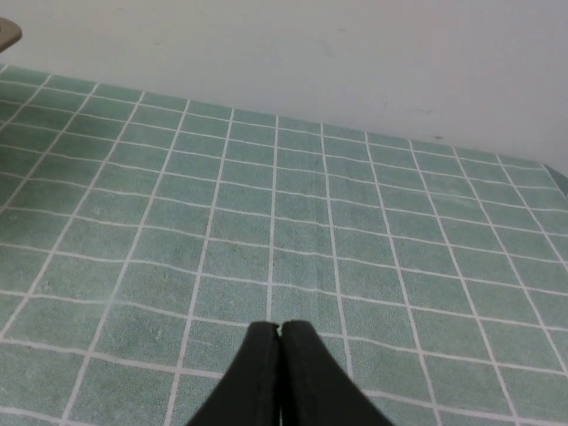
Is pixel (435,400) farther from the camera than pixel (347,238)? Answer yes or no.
no
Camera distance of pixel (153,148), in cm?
48
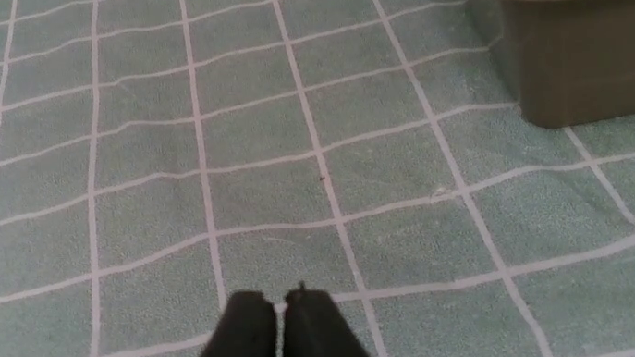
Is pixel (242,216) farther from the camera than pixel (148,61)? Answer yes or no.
no
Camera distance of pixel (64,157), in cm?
36
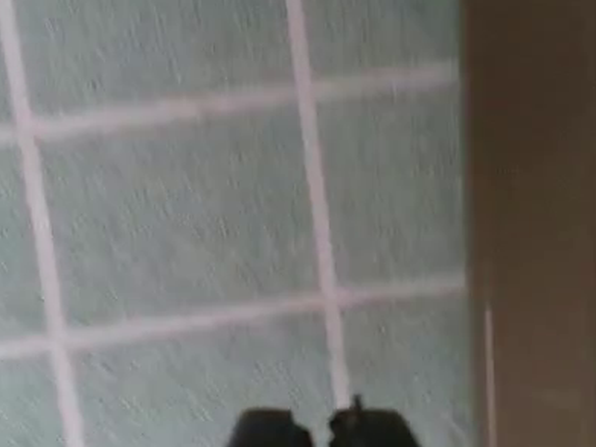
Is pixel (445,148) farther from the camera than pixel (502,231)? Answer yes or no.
yes
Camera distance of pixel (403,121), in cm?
24
